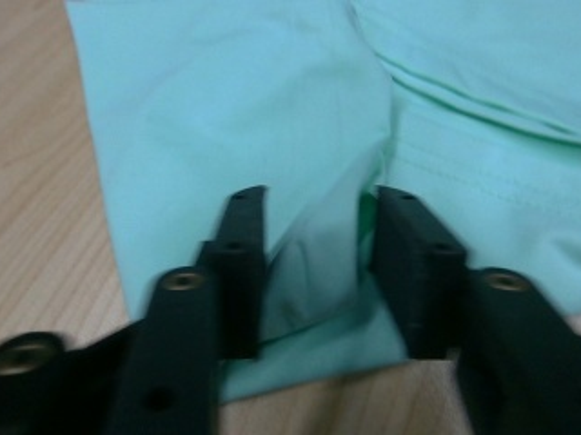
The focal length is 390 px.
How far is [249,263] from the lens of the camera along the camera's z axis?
0.075 meters

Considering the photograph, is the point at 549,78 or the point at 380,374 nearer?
the point at 380,374

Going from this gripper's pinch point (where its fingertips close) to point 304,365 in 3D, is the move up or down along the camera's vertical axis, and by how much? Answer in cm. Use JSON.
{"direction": "down", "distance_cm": 3.1}

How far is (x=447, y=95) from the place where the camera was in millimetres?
135

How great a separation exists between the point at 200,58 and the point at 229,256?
8.6 centimetres

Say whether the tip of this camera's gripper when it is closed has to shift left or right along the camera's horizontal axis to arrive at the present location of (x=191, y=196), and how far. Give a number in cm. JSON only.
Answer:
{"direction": "left", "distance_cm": 3.7}

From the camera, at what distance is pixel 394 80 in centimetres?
14.1

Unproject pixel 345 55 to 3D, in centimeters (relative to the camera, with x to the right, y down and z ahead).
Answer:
(1.7, -5.1, 12.4)

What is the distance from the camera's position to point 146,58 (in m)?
0.144

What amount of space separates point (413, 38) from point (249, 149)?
3.27 inches

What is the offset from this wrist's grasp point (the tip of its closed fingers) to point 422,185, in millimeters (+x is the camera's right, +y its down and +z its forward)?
(31, -16, 8)

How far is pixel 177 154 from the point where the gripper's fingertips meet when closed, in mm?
50

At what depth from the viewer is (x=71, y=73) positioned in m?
0.167

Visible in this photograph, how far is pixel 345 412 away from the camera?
100 millimetres

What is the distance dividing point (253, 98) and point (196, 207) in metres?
0.038

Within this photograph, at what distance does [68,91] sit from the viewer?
0.163 metres

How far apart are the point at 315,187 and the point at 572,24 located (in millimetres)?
120

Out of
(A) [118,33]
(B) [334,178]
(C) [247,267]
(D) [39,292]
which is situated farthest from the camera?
(A) [118,33]

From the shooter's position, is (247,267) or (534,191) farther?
(534,191)

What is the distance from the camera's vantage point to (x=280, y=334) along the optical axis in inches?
3.63

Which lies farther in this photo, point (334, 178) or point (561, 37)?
point (561, 37)

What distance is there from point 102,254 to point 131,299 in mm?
33

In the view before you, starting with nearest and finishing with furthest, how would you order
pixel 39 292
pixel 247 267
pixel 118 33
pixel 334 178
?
pixel 247 267, pixel 334 178, pixel 39 292, pixel 118 33

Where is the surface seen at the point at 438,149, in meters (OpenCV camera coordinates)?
(0.048, -0.022, 0.127)

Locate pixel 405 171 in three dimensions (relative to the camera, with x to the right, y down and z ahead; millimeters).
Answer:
(36, -14, 123)

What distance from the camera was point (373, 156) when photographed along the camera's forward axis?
0.343ft
